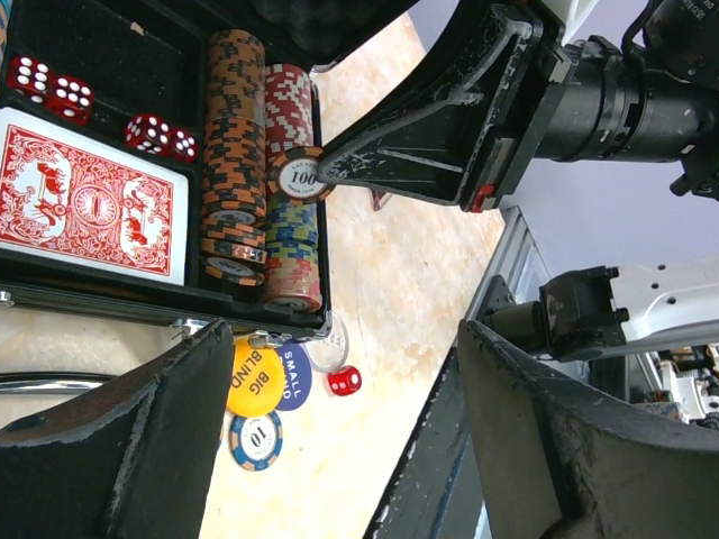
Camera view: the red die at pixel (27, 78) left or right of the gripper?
left
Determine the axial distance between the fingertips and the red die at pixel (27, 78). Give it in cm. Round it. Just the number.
12
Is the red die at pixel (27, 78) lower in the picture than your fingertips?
no
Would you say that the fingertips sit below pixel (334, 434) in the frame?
no
